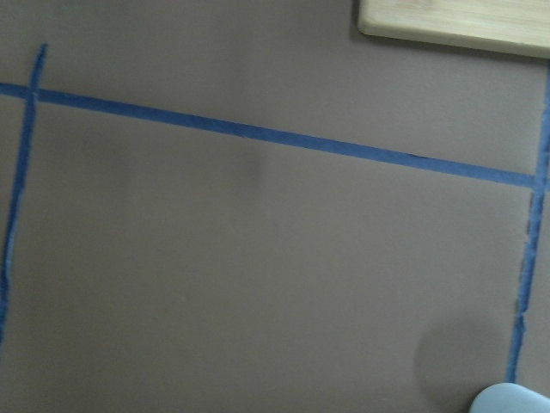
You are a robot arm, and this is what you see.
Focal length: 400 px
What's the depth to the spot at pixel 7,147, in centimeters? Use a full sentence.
The spot at pixel 7,147 sits 31.0 centimeters from the camera.
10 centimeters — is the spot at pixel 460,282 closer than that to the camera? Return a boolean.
false
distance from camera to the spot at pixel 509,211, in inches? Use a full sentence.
The spot at pixel 509,211 has a depth from the camera of 12.2 inches.
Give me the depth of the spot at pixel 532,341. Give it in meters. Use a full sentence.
Relative to the camera, the spot at pixel 532,341 sits at a depth of 0.310 meters.
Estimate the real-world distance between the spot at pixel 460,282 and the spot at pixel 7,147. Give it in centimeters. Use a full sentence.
The spot at pixel 7,147 lies at a distance from the spot at pixel 460,282 of about 36.7 centimeters.
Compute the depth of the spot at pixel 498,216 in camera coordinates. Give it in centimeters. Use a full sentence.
From the viewpoint of this photo, the spot at pixel 498,216 is 31.1 centimeters away.
